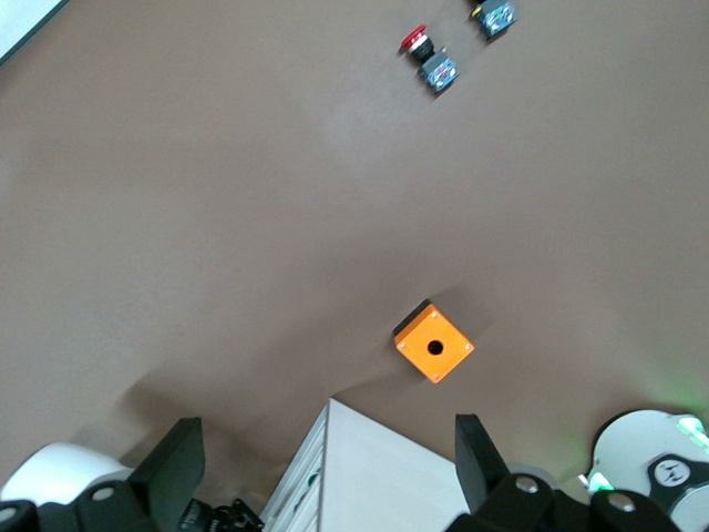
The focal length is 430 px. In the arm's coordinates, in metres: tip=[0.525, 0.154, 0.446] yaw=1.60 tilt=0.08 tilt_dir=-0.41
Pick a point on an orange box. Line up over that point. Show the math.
Orange box: pixel (433, 341)
Where the gripper would land: (357, 250)
Gap right in the picture ≈ 0.103 m
Gap up in the picture ≈ -0.118 m
Picture right, in the arm's axes = (cos(yaw), sin(yaw)) = (cos(1.60), sin(1.60)) = (-0.029, 1.000)
Picture up, in the arm's axes = (-sin(yaw), cos(yaw)) = (-1.000, -0.029)
Move = gap right * picture right + gap up * picture up = 0.103 * (-0.029, 1.000) + (-0.118) * (-1.000, -0.029) = (0.115, 0.106) m
New position = tip + move = (0.525, 0.154) + (0.115, 0.106) = (0.640, 0.260) m
Distance to move = sqrt(0.115^2 + 0.106^2) = 0.156 m
Lined up to begin with (within 0.02 m)? 0.156 >= 0.02, so no
